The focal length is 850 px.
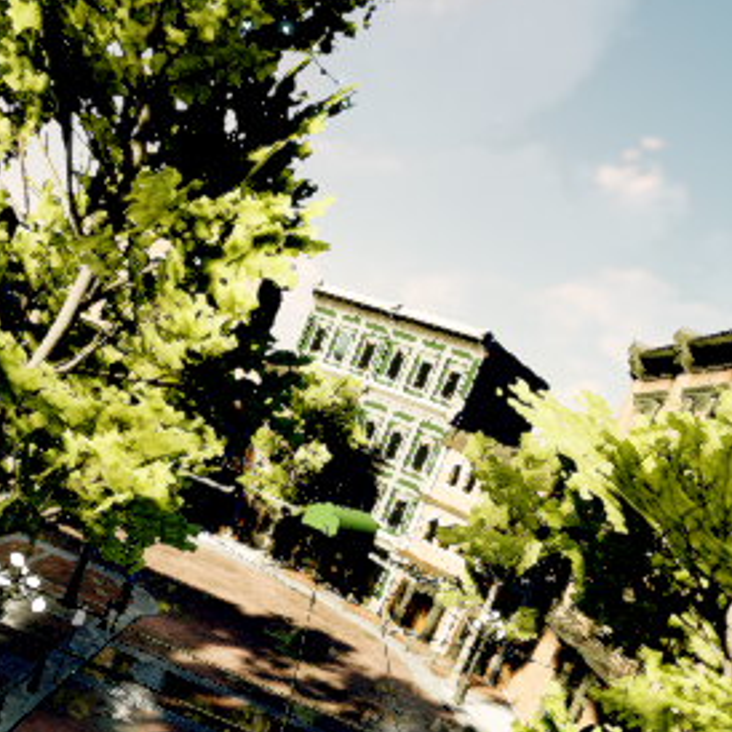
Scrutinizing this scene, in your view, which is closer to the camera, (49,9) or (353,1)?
(49,9)

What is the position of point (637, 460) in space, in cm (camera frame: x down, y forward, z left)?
(129, 1131, -338)

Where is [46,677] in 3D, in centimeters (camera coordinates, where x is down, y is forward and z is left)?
(718, 1821, 738)

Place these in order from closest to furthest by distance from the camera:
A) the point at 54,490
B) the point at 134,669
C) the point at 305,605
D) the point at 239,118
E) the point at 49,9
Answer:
1. the point at 49,9
2. the point at 54,490
3. the point at 239,118
4. the point at 134,669
5. the point at 305,605

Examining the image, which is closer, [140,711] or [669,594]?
[669,594]

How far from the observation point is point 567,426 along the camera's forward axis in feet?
43.9

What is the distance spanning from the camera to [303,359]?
496 inches

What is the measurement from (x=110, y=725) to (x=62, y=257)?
33.5 ft

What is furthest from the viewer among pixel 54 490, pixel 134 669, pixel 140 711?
pixel 134 669

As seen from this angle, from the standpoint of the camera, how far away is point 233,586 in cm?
3491

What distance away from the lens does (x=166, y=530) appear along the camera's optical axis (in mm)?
12936

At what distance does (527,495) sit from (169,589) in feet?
44.7

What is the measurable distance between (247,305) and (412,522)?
31.2 meters

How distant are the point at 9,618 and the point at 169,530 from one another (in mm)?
10791

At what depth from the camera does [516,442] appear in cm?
4913

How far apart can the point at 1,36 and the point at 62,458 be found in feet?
19.4

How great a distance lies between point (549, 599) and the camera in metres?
35.7

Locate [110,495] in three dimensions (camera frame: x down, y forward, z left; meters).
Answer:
(2.02, 12.63, 3.96)

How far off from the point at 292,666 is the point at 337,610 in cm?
1122

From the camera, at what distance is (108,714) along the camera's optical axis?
1798cm

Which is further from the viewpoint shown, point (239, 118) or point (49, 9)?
point (239, 118)

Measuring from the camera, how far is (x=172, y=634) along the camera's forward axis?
25.3 meters

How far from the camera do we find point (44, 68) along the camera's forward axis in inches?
466
